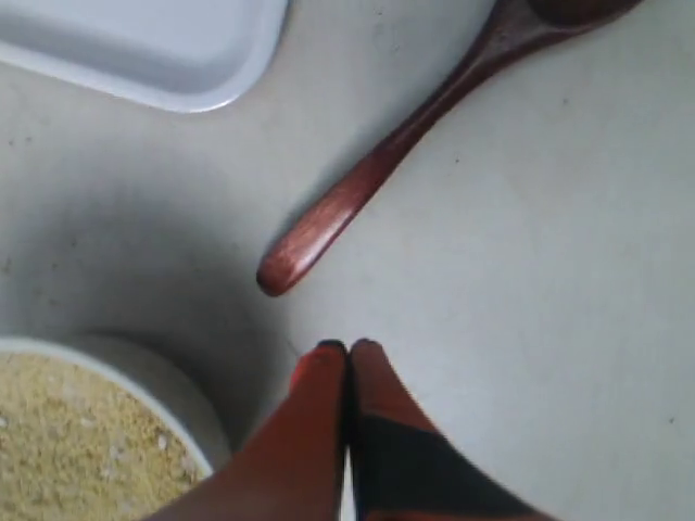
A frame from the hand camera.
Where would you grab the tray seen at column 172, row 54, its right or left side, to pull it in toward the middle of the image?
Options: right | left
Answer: right
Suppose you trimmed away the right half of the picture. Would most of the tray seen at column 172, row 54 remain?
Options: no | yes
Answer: yes
